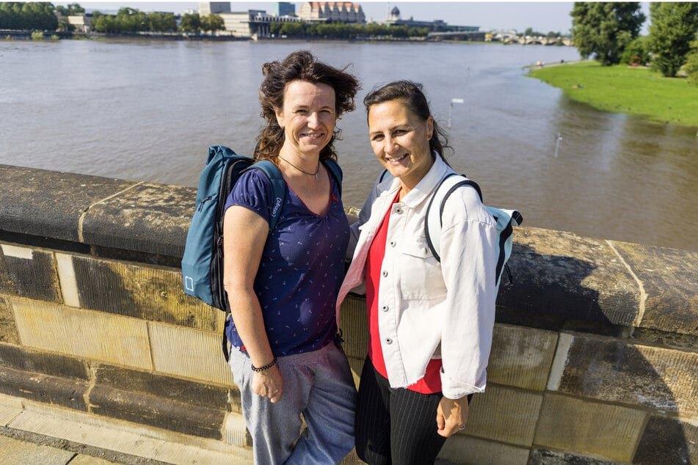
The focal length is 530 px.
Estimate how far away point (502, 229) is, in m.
1.479
